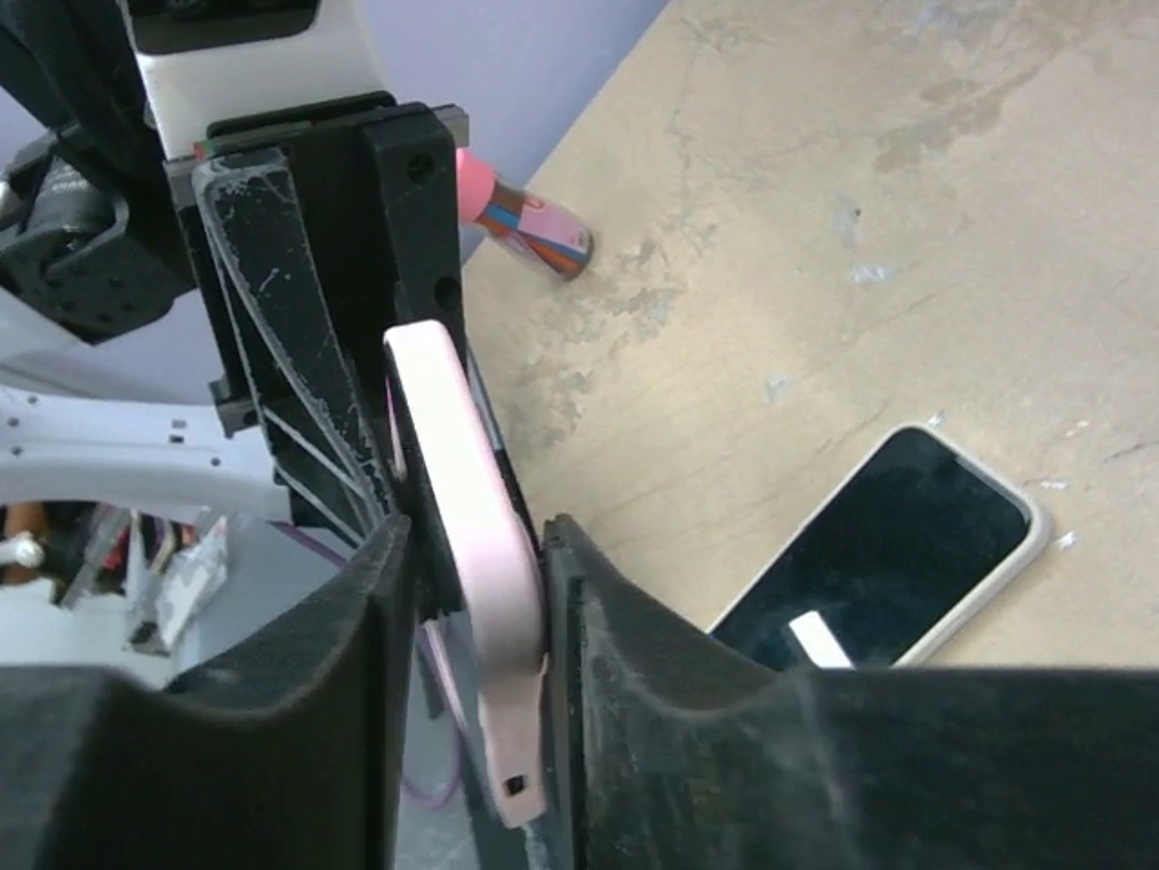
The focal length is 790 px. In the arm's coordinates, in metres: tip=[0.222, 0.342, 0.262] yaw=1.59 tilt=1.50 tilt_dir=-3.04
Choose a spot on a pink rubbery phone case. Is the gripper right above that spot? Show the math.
Pink rubbery phone case: at (486, 533)
Where the gripper would land: (1013, 720)
Offset right in the image ≈ 0.013 m (measured in the arm's xy plane; from this camera angle, the point appears left of the landing spot)
Offset up in the image ≈ -0.009 m (measured in the arm's xy plane; from this camera angle, the point appears above the landing spot)
Image right, in the arm's axes = (cos(yaw), sin(yaw)) = (cos(1.59), sin(1.59)) = (-0.019, 1.000)
Image up, in the arm's axes = (-sin(yaw), cos(yaw)) = (-1.000, -0.019)
Move = offset right * image right + offset up * image up = 0.013 * (-0.019, 1.000) + (-0.009) * (-1.000, -0.019) = (0.009, 0.013) m
Target = tip + move = (0.222, 0.342) + (0.009, 0.013) = (0.231, 0.355) m
Length of the move = sqrt(0.009^2 + 0.013^2) = 0.016 m
Lined up (within 0.02 m)? 0.016 < 0.02, so yes
